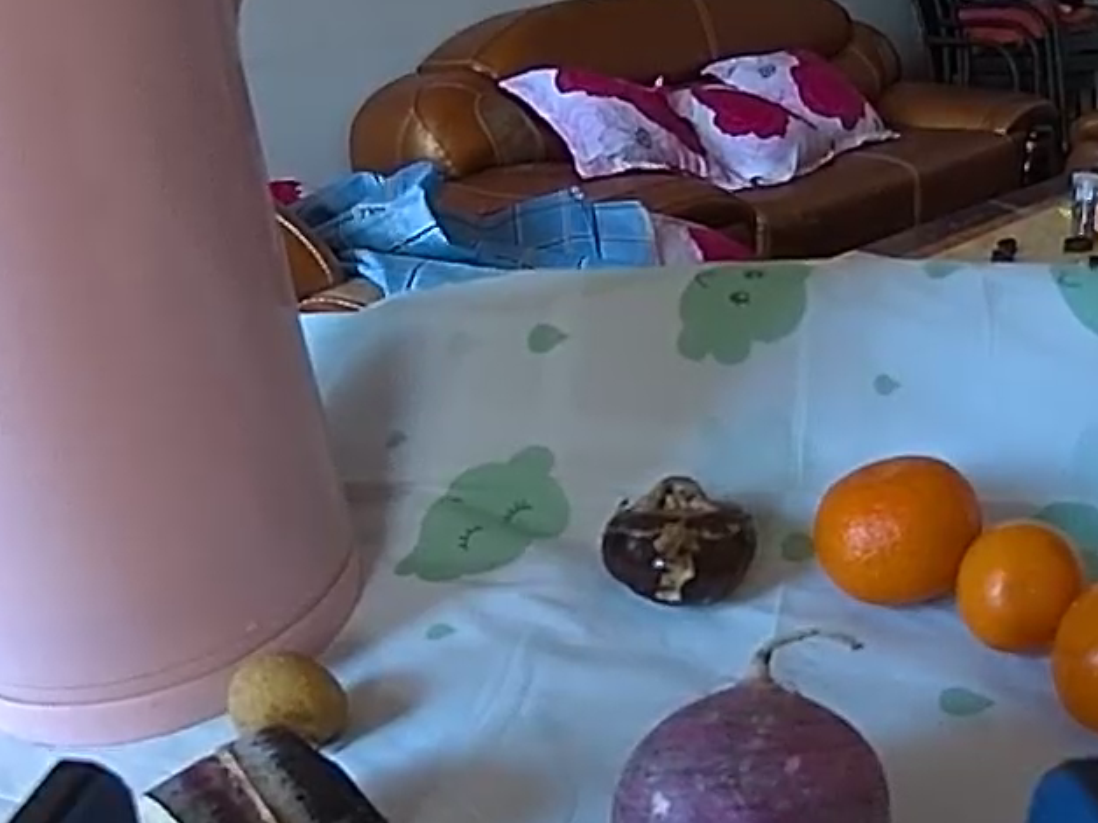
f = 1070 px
Operator: If the dark brown chestnut-like fruit near (682, 548) stays put and the tall pink kettle is nudged so they separate, which way is the tall pink kettle nudged, right or left, as the camera sees it?
Robot: Left
Operator: Suppose the dark brown chestnut-like fruit near (682, 548) is pushed on its left side, camera view. Does it slide toward the tall pink kettle?
Robot: No
Operator: If a banner gradually covered the image from the bottom up, which of the dark brown chestnut-like fruit near (682, 548) or the tall pink kettle would be hidden first?
Robot: The dark brown chestnut-like fruit
